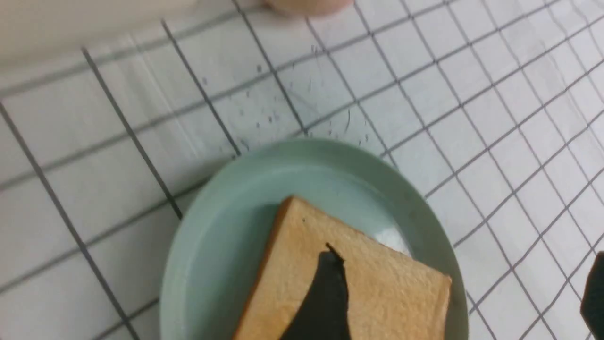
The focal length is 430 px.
Input: Given the toast at (391, 293) and point (580, 124), return the one closer to the camera.
A: point (580, 124)
B: the toast at (391, 293)
Output: B: the toast at (391, 293)
Input: quick check: point (355, 148) or point (84, 268) closer to cam?
A: point (84, 268)
B: point (355, 148)
Output: A: point (84, 268)
Input: Estimate the distance from the camera to point (579, 208).
A: 374 millimeters
B: 778 millimeters
C: 180 millimeters
Output: A: 374 millimeters
